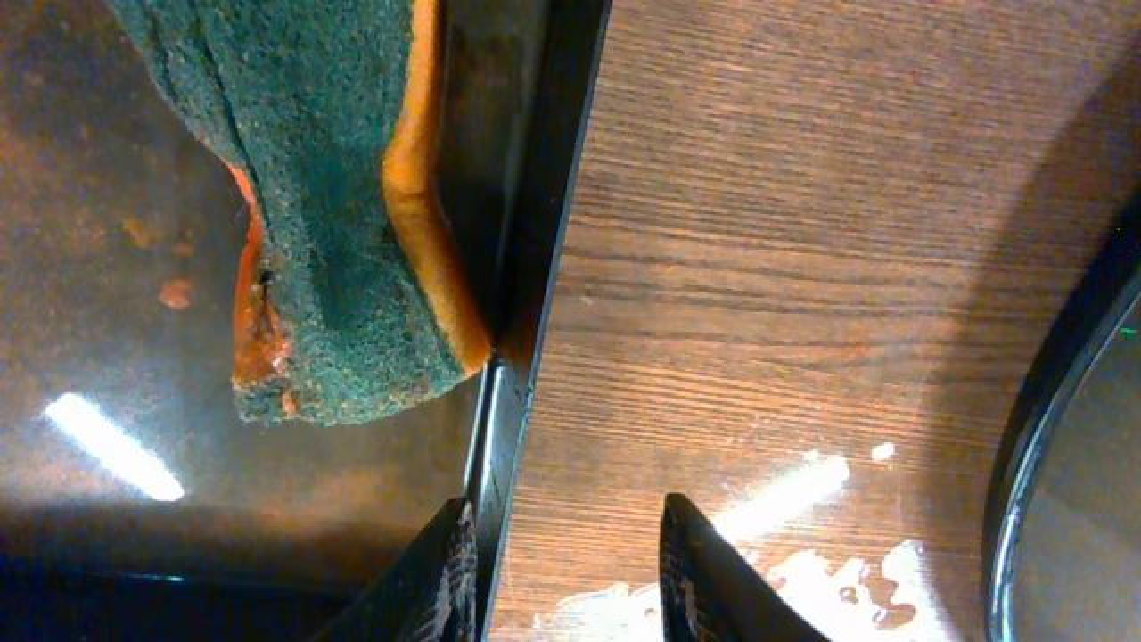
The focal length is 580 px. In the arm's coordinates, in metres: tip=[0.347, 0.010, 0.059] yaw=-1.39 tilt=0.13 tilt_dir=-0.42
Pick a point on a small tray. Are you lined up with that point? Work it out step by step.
Small tray: at (107, 357)
Where the gripper would land: (551, 359)
Gap right in the picture ~ -0.114 m
Gap up in the picture ~ 0.005 m
Picture right, in the arm's axes = (cos(yaw), sin(yaw)) = (cos(-1.39), sin(-1.39)) = (0.180, -0.984)
Picture up, in the arm's axes = (-sin(yaw), cos(yaw)) = (0.984, 0.180)
Move = gap right * picture right + gap up * picture up = -0.114 * (0.180, -0.984) + 0.005 * (0.984, 0.180) = (-0.016, 0.113) m
Goal = tip + move = (0.347, 0.010) + (-0.016, 0.113) = (0.331, 0.123) m
Length of the move = sqrt((-0.016)**2 + 0.113**2) = 0.114 m
Lined up (within 0.02 m)? 0.114 >= 0.02, so no
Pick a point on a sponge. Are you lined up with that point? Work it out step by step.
Sponge: at (330, 232)
Where the gripper would land: (551, 359)
Gap right in the picture ~ -0.044 m
Gap up in the picture ~ 0.042 m
Picture right, in the arm's axes = (cos(yaw), sin(yaw)) = (cos(-1.39), sin(-1.39)) = (0.180, -0.984)
Picture up, in the arm's axes = (-sin(yaw), cos(yaw)) = (0.984, 0.180)
Move = gap right * picture right + gap up * picture up = -0.044 * (0.180, -0.984) + 0.042 * (0.984, 0.180) = (0.033, 0.051) m
Goal = tip + move = (0.347, 0.010) + (0.033, 0.051) = (0.380, 0.061) m
Length of the move = sqrt(0.033**2 + 0.051**2) = 0.061 m
Lined up (within 0.02 m)? 0.061 >= 0.02, so no
